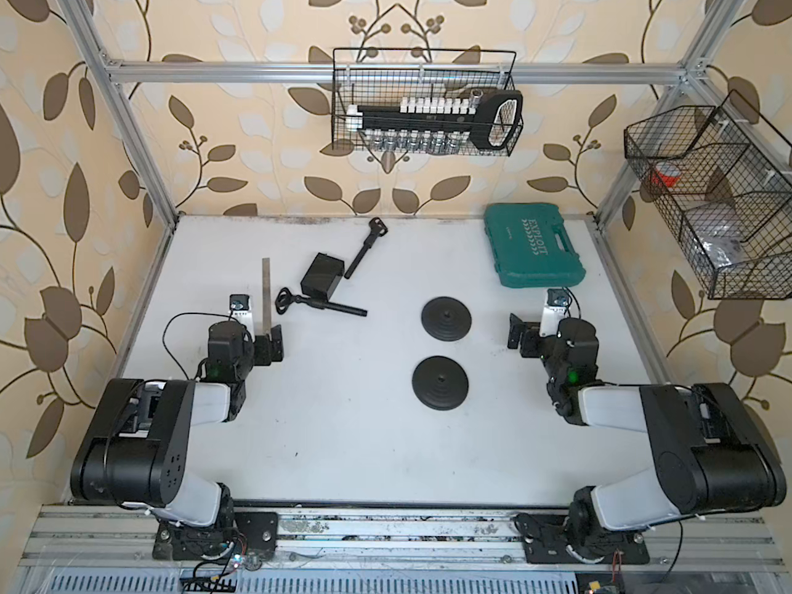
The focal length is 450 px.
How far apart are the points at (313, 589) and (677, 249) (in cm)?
81.0
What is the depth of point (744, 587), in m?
0.729
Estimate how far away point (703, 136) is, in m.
0.862
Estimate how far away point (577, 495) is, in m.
0.700
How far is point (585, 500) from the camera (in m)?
0.670
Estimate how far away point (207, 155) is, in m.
1.114
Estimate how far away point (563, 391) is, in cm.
72.5
